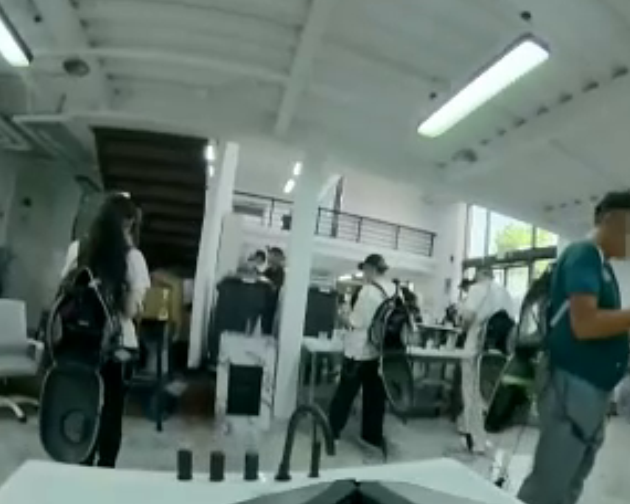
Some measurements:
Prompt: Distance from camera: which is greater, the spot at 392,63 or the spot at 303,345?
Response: spot at 303,345

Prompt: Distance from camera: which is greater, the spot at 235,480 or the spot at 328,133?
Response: spot at 328,133

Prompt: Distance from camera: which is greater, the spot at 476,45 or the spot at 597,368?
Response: spot at 476,45

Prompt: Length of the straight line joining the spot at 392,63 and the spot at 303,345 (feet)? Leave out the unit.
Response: 8.2

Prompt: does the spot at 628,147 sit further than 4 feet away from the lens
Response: yes

